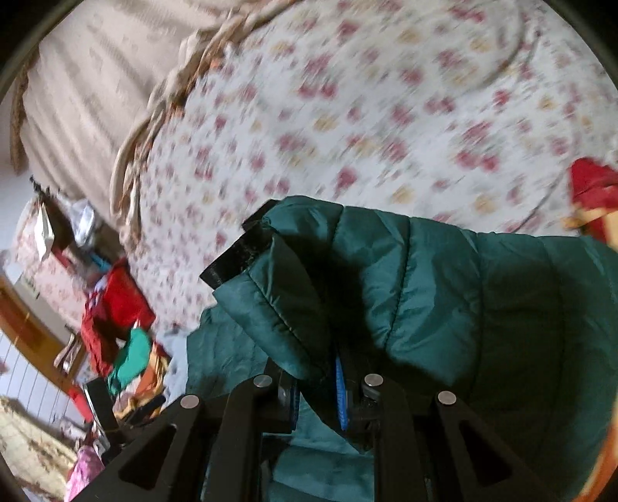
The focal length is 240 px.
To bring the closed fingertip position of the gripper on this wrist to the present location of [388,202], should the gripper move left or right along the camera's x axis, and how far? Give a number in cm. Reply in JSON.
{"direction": "right", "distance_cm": 9.3}

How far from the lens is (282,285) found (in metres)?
0.09

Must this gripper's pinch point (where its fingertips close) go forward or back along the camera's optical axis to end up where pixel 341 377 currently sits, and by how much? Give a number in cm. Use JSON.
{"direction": "back", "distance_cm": 4.8}

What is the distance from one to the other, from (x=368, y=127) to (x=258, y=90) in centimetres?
17.7

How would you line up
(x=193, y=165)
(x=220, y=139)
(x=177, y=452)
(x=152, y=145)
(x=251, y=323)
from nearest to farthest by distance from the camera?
(x=177, y=452) < (x=251, y=323) < (x=220, y=139) < (x=193, y=165) < (x=152, y=145)

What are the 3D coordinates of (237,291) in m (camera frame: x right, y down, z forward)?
(-0.026, 0.006, 0.082)

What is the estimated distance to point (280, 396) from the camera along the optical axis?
75mm

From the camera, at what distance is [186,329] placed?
601 millimetres

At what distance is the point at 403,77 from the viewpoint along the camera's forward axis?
208 millimetres

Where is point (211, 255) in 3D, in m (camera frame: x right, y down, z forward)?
(-0.203, -0.037, 0.456)

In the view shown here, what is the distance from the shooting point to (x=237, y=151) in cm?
33.9

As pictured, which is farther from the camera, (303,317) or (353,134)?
(353,134)

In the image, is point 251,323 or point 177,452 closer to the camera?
point 177,452

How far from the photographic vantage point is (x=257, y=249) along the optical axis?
0.09 metres

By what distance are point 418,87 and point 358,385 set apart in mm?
327

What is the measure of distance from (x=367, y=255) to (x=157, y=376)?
715 mm

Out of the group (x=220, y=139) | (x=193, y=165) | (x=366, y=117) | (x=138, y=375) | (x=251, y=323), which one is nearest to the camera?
(x=251, y=323)

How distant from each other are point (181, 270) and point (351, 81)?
1.916 feet

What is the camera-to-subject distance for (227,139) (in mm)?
336

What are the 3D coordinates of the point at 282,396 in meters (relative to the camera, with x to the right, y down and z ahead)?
(-0.010, 0.043, 0.075)

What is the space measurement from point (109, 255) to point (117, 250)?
2.50 inches

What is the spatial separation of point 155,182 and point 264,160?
343mm

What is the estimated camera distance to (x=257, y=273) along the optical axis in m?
0.08

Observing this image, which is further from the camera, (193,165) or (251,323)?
(193,165)

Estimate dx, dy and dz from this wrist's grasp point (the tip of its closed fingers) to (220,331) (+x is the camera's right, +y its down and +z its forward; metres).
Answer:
(-0.150, 0.058, 0.234)

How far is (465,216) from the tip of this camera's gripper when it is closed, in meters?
0.22

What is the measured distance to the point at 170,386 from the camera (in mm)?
489
